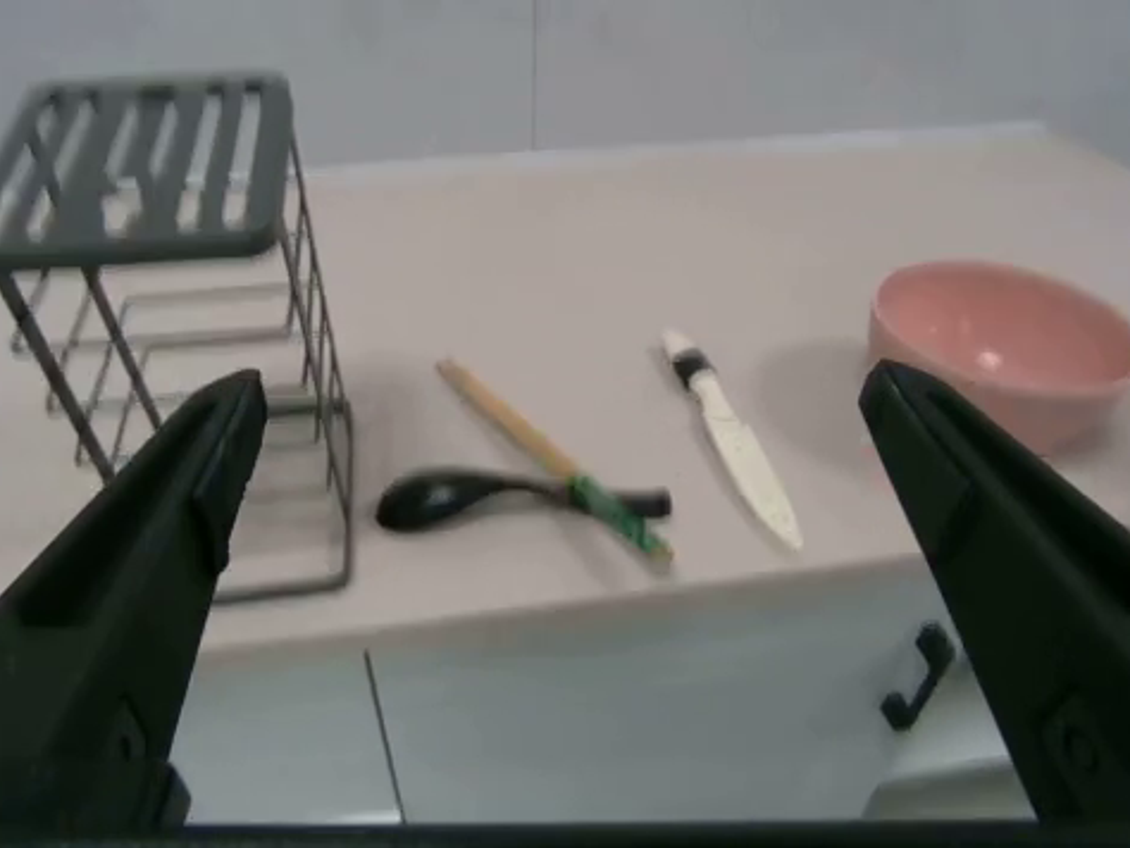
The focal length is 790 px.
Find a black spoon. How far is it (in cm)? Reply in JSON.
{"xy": [435, 491], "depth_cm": 42.9}
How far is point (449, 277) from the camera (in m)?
0.657
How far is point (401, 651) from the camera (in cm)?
39.0
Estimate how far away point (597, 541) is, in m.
0.426
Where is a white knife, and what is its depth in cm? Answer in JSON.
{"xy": [737, 444], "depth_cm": 47.5}
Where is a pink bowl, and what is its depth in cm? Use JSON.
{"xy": [1028, 344], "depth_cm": 50.7}
